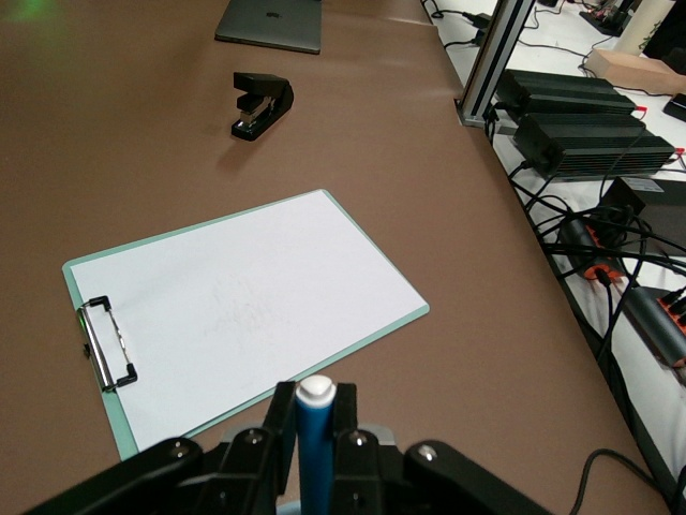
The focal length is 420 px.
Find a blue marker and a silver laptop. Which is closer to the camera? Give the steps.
Blue marker: pixel (315, 394), depth ≈ 13.9 cm
Silver laptop: pixel (274, 24), depth ≈ 89.8 cm
Comparison: 13.9 < 89.8
Closer to the camera: blue marker
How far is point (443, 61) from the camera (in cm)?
94.3
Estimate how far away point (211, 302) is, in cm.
40.5
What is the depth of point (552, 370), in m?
0.42
